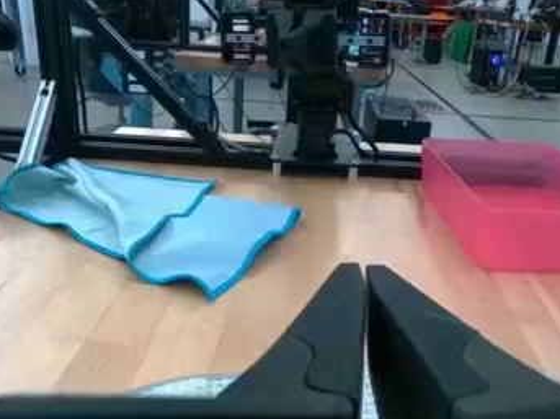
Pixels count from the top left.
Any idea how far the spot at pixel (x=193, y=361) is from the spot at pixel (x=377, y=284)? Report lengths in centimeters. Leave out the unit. 29.9
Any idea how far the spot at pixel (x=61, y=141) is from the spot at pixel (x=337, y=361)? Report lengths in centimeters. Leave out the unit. 78.2
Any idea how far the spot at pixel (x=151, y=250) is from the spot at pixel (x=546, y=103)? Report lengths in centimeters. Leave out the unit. 526.6
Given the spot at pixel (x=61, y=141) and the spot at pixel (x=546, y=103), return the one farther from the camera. spot at pixel (x=546, y=103)
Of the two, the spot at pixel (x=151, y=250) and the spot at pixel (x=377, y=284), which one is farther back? spot at pixel (x=151, y=250)
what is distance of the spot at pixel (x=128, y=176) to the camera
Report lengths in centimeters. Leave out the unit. 68.9
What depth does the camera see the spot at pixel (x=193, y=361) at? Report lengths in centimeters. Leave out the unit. 37.0
